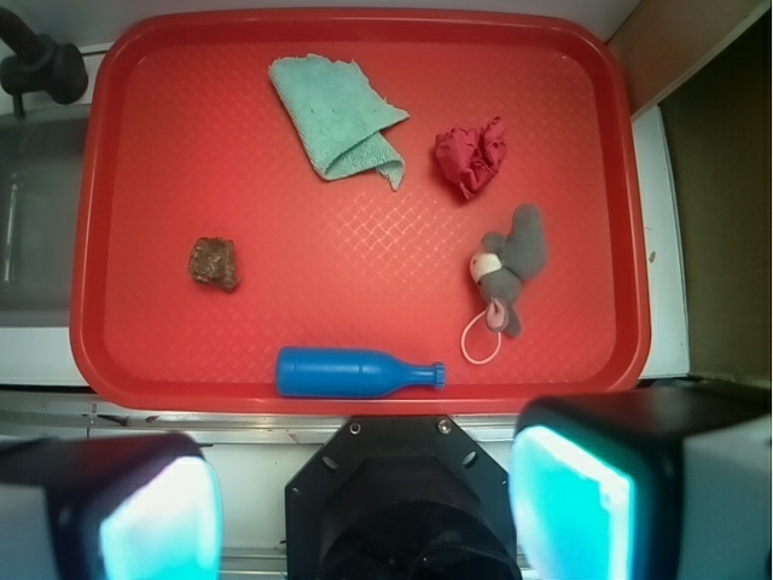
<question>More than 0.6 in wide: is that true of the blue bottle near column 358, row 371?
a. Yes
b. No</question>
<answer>a</answer>
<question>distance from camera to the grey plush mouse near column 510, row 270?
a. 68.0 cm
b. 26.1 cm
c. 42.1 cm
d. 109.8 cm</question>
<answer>b</answer>
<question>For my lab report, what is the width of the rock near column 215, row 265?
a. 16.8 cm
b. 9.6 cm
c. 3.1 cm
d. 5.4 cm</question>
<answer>c</answer>
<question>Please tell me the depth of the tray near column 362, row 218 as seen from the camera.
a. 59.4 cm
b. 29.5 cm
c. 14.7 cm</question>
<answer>b</answer>
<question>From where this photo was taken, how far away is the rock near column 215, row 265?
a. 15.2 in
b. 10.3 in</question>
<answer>b</answer>
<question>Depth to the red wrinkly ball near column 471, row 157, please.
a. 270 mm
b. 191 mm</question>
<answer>a</answer>
